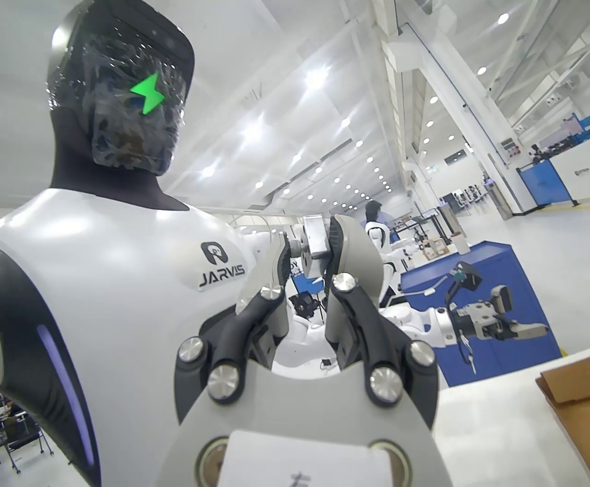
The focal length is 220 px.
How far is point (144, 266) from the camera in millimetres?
206

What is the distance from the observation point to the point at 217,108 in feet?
10.806

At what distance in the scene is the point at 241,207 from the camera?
5822 millimetres

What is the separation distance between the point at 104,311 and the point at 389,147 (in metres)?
7.691

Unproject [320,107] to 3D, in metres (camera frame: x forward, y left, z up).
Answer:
(4.216, -0.390, 2.460)

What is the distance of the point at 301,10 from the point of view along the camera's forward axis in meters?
2.704

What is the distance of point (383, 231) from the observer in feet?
7.732

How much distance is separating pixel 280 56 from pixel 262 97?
63.5cm

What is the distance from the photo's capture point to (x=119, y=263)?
19.5 centimetres

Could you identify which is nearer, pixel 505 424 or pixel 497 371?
pixel 505 424

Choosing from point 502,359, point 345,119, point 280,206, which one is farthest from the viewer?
point 280,206

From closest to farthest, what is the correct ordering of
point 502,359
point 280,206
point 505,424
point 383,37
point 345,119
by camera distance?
point 505,424 → point 502,359 → point 383,37 → point 345,119 → point 280,206

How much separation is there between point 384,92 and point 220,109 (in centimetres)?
363.1

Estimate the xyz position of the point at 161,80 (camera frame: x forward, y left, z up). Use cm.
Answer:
(28.4, 19.1, 21.1)

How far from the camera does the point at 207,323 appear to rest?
219 millimetres

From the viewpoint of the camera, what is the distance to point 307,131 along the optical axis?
4.614 m

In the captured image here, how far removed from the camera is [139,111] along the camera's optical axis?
270 mm

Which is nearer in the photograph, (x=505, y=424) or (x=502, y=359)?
(x=505, y=424)

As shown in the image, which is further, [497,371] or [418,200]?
[418,200]

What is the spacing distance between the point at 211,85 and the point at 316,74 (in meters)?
1.741

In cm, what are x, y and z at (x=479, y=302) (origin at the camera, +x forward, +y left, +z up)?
(47.5, -39.6, -15.0)

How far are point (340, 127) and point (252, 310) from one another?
18.376ft

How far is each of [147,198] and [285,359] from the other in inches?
19.19
